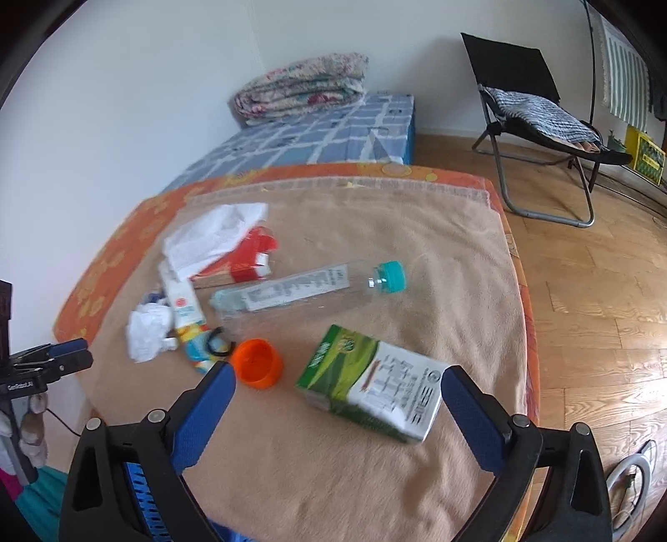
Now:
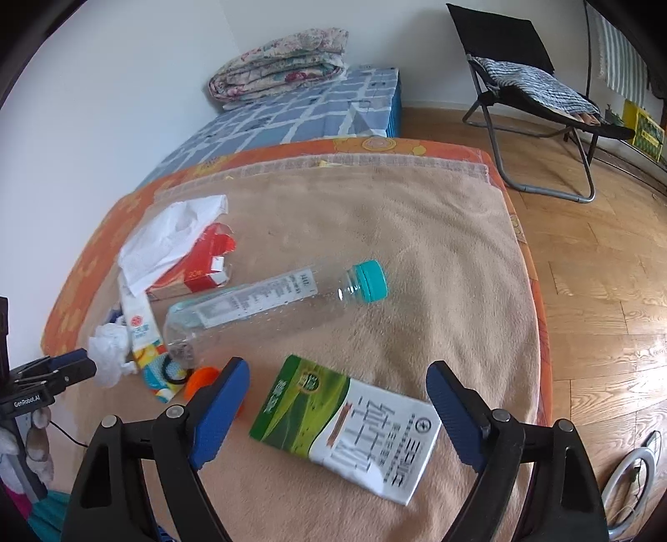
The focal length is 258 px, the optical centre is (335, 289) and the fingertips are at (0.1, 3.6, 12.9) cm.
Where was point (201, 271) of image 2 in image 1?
[247, 264]
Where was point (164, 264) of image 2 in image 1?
[211, 256]
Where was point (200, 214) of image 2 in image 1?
[247, 217]
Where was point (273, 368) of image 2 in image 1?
[311, 342]
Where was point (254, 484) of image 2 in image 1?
[286, 442]
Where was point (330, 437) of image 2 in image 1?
[363, 385]
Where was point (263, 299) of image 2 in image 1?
[304, 288]
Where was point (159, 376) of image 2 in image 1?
[202, 349]
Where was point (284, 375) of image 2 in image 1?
[327, 338]
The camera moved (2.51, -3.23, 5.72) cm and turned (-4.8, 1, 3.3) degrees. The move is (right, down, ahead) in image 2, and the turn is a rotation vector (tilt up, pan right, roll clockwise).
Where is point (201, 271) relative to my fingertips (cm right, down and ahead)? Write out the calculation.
Same point in image 1: (247, 264)
Lens distortion: too large to triangulate
Estimated depth ≈ 25.6 cm
Right of the camera ≈ -14.9 cm
Down from the camera ≈ -2.0 cm
From the fingertips = (right, down, depth) − fingertips = (-14.9, -2.0, 25.6) − (0.1, 3.6, 12.9) = (-15.0, -5.6, 12.7) cm
Between the fingers? no
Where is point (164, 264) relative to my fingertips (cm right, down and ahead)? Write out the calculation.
Same point in image 1: (211, 256)
Lens distortion: too large to triangulate
Estimated depth ≈ 25.4 cm
Right of the camera ≈ -20.3 cm
Down from the camera ≈ -2.9 cm
From the fingertips = (right, down, depth) − fingertips = (-20.3, -2.9, 25.4) − (0.1, 3.6, 12.9) = (-20.4, -6.5, 12.5) cm
Between the fingers? no
